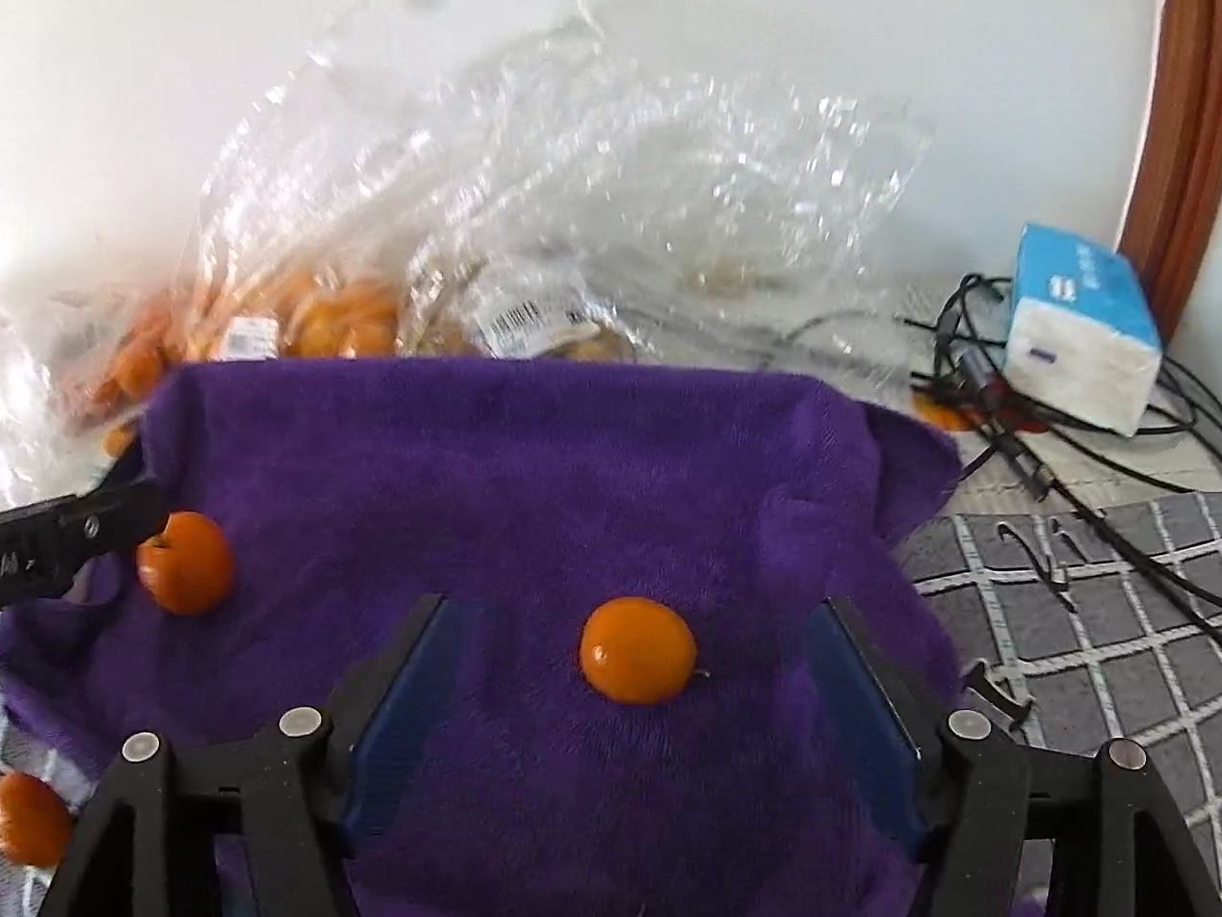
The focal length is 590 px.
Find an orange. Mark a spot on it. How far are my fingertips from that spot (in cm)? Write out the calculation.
Where the fingertips would meet: pixel (639, 614), depth ≈ 12.9 cm
Orange: pixel (636, 643), depth ≈ 15.8 cm
Ahead = object depth - fingertip depth = 15.8 - 12.9 = 2.9 cm
Right of the fingertips ≈ -0.1 cm
Down from the fingertips ≈ 1.7 cm
Straight-line distance = sqrt(ahead^2 + right^2 + down^2) = sqrt(2.9^2 + (-0.1)^2 + 1.7^2) = 3.4 cm
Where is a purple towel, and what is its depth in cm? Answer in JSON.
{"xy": [689, 861], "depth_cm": 13.3}
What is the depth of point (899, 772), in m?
0.07
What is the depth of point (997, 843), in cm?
4.7
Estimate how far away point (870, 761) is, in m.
0.07
